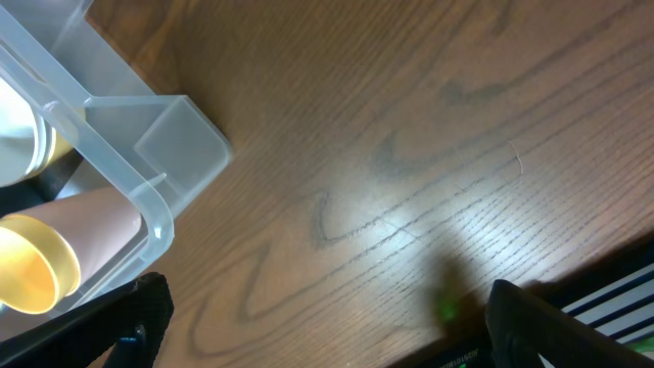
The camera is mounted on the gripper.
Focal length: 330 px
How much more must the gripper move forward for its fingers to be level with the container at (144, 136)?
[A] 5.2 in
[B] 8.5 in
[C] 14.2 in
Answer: B
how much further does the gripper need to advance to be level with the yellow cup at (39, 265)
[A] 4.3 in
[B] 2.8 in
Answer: A
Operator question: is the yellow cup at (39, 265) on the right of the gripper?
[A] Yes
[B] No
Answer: B
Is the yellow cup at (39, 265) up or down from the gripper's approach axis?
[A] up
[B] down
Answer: B
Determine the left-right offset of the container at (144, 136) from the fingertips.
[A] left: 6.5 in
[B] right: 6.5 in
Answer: A
